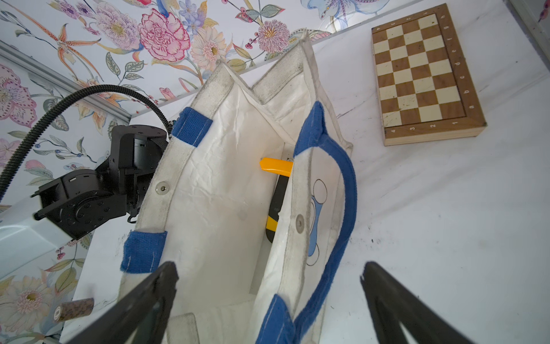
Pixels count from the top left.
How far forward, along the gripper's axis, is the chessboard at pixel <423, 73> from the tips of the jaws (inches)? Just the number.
11.6
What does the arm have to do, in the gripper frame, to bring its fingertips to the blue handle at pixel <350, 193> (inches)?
4.4 to the right, 2.5 down, 6.3 forward
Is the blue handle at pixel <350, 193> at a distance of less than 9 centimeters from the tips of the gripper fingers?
No
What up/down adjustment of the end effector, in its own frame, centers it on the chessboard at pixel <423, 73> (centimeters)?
7.1 up
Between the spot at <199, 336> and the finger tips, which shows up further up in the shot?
The finger tips
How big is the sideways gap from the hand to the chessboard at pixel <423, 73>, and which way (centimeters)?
26.0 to the right
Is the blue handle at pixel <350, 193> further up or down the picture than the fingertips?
Up
